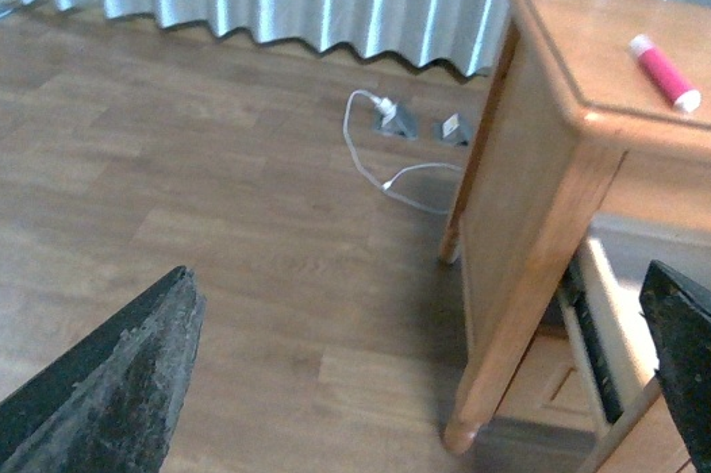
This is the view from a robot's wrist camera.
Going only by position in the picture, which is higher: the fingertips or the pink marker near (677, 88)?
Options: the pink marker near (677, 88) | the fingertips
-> the pink marker near (677, 88)
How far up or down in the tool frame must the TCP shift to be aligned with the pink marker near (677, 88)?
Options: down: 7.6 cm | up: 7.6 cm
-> down: 7.6 cm
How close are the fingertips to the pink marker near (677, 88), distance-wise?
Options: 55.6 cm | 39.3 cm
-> 39.3 cm
